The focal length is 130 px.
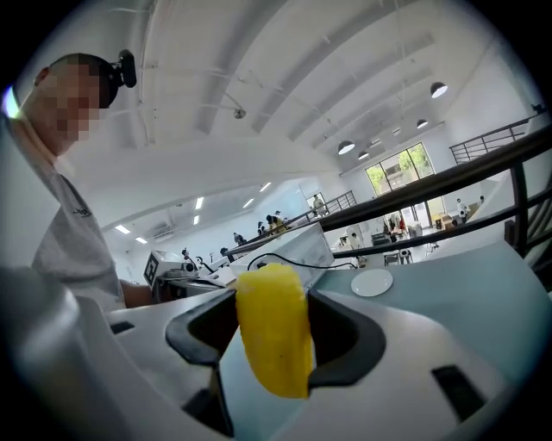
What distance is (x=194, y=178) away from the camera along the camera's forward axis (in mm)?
2025

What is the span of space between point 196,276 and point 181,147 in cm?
280.9

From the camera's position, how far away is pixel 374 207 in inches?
17.24

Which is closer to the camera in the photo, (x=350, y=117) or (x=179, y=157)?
(x=179, y=157)

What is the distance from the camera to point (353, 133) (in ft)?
15.024

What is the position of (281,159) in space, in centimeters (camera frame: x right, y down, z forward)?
(15.8, -184.6, 351.9)

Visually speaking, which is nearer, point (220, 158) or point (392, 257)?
point (220, 158)

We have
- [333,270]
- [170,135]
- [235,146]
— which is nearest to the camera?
[333,270]

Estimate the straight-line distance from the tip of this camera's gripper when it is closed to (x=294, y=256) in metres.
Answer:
0.392

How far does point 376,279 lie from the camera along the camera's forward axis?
373 millimetres

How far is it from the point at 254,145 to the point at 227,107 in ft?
5.162

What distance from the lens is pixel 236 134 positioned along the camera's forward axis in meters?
2.758

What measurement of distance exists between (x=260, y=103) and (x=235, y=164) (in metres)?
1.559

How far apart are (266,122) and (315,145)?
2782 mm

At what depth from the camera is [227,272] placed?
168.0 centimetres

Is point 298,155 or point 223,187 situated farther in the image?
point 298,155

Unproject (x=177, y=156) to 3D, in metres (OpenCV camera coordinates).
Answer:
(-1.803, -1.236, 1.886)

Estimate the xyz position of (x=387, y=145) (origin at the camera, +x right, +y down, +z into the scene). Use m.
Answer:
(4.549, -3.184, 3.870)

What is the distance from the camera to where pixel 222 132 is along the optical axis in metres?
2.523

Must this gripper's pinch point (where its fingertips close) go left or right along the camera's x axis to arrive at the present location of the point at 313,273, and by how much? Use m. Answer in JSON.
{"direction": "right", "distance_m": 0.164}

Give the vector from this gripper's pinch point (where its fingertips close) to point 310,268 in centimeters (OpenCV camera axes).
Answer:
(14.8, 12.8, 39.8)

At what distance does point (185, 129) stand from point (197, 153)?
1.985 ft

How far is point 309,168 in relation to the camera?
4263 millimetres

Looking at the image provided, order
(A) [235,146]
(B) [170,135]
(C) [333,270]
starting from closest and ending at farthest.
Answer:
(C) [333,270] → (B) [170,135] → (A) [235,146]

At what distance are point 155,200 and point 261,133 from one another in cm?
309.0

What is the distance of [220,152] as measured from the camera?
7.993 feet

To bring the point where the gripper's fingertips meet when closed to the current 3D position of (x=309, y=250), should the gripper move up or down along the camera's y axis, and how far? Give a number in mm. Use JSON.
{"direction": "down", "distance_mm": 59}
